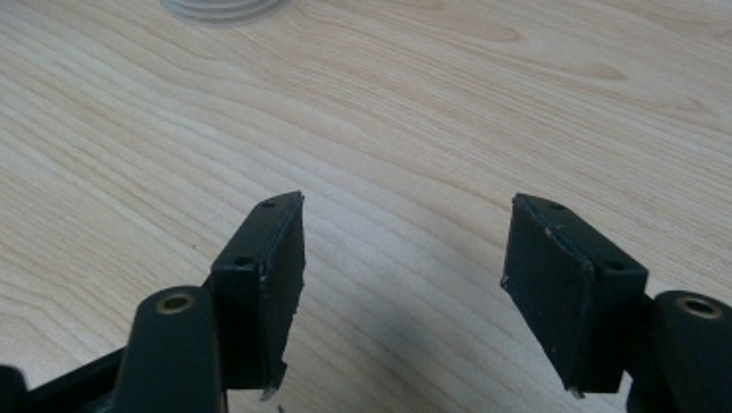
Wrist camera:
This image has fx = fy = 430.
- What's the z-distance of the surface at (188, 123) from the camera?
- About 6.8 inches
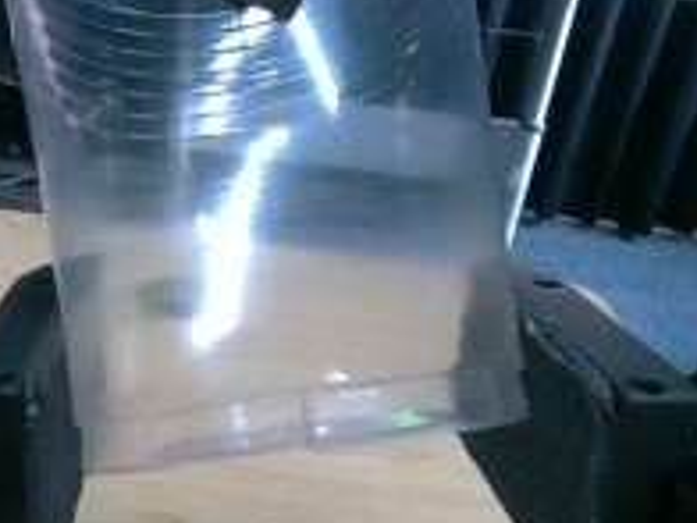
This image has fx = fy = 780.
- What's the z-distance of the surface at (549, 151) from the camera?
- About 89.7 inches
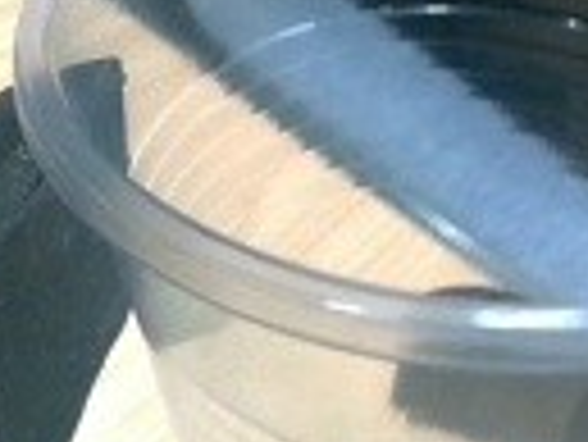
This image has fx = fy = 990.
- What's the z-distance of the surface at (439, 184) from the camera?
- About 5.3 inches
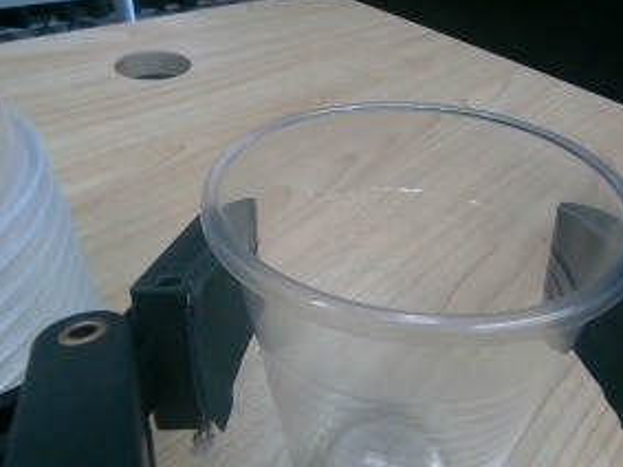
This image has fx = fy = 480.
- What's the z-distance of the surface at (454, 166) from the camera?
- About 4.8 inches
